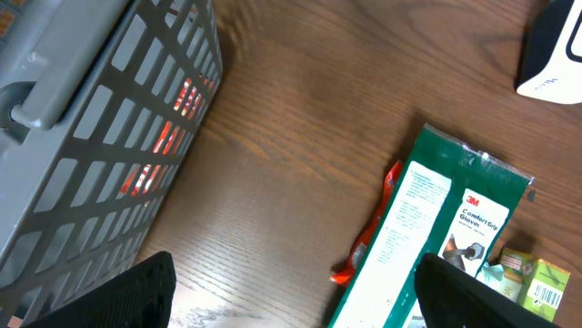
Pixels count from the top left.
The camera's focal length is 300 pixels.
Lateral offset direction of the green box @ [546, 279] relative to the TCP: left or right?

Looks like right.

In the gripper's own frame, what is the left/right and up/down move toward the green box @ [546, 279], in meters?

You'd move 0.278 m to the right and 0.181 m down.

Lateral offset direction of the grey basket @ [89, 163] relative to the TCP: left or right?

Looks like left.

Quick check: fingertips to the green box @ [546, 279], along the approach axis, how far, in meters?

About 0.162 m, forward only.

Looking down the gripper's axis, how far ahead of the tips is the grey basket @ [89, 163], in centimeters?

6.0 cm from the fingertips.

